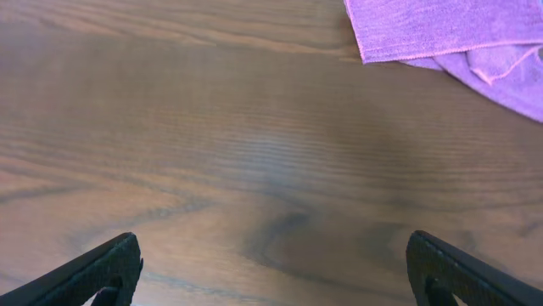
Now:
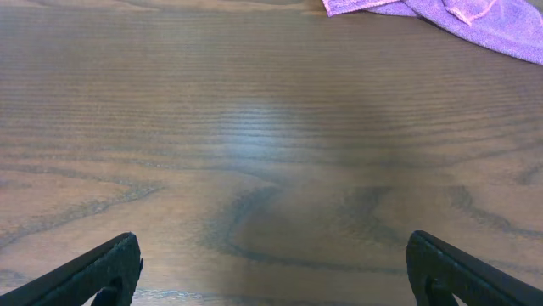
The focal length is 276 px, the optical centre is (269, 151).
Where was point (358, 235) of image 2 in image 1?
[372, 262]
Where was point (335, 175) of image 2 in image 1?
[357, 209]
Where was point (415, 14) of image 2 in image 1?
[441, 69]
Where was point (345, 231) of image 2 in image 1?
[362, 258]
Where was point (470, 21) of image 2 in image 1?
[491, 81]
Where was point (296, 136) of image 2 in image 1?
[327, 171]
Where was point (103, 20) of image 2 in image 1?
[170, 51]
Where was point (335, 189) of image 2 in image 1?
[356, 221]
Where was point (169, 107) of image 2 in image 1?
[221, 134]
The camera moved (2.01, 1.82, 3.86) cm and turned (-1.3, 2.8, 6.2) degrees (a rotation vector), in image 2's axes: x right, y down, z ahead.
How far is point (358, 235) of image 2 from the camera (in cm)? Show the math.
In image 1: (372, 262)
Lens distortion: small
Corrected for the turn = (372, 262) rotated by (1.3, -2.8, -6.2) degrees = (367, 242)
Disparity in x = 367 − 358 = 9 px, too small to triangulate
Depth ≈ 17.8 cm
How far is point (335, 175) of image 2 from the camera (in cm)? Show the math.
In image 1: (357, 209)
Lens distortion: small
Corrected for the turn = (357, 209) rotated by (1.3, -2.8, -6.2) degrees = (347, 193)
Disparity in y = 193 − 175 = 18 px
Pixels from centre = 193 − 151 = 42 px
Depth = (focal length × move down − pixels from centre × move ahead) / disparity = (276 × 1.82 − 42 × 3.86) / 18 = (502.32 − 162.12) / 18 = 340.2 / 18 = 18.9 cm
